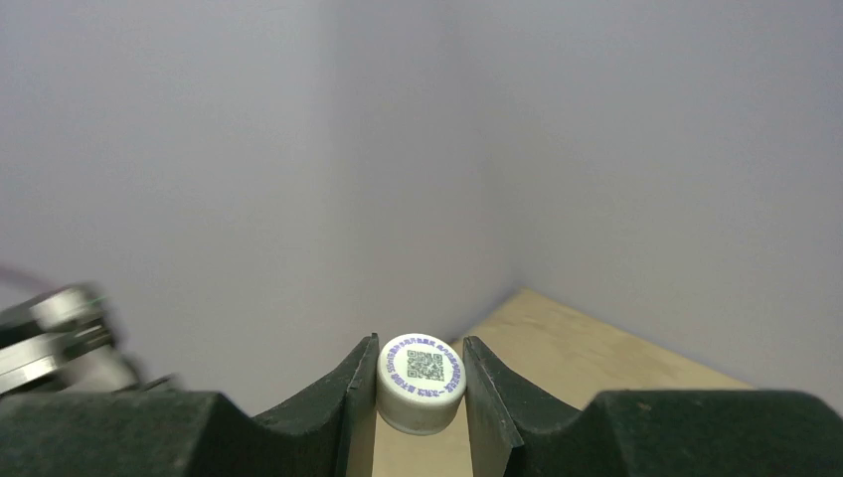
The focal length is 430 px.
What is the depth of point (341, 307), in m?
0.784
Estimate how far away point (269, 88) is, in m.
0.635
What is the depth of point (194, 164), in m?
0.610
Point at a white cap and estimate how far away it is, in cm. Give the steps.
Location: (420, 363)
Endpoints: (421, 334), (421, 434)
Size in the image = 434 - 334 = 100 px
True size ≈ 2.8 cm
Distance = focal length · true size / size in the image = 430 · 2.8 / 100 = 12.0 cm
